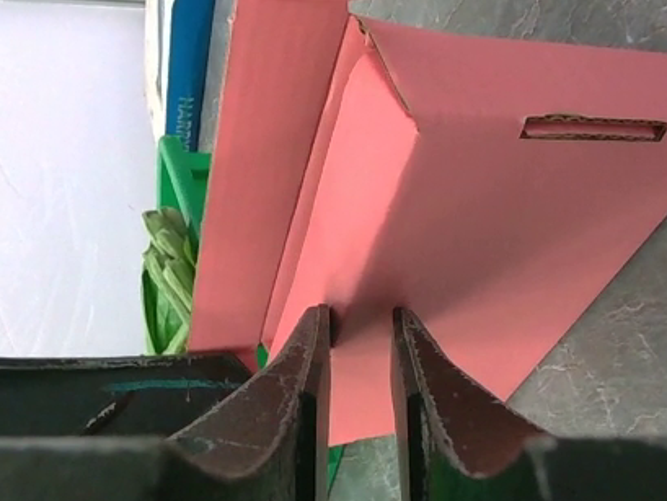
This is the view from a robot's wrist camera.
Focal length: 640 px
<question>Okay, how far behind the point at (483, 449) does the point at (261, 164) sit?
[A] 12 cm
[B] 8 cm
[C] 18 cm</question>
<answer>[B] 8 cm</answer>
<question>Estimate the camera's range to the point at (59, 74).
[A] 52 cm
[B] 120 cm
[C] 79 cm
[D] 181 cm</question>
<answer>[C] 79 cm</answer>
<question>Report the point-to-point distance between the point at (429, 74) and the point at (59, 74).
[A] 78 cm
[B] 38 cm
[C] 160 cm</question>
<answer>[A] 78 cm</answer>
